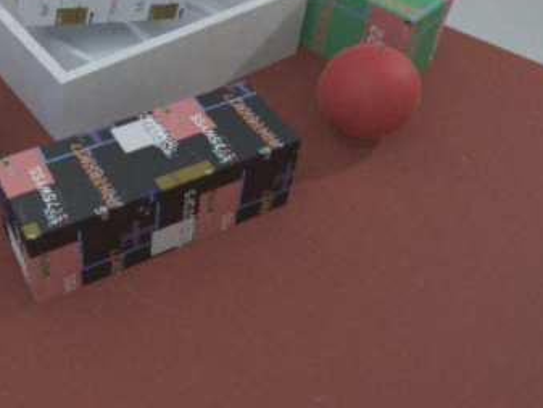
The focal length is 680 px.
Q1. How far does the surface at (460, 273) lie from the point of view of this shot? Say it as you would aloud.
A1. Fifty-two centimetres

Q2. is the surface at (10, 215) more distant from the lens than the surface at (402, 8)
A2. No

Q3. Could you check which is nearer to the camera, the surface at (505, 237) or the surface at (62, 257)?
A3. The surface at (62, 257)

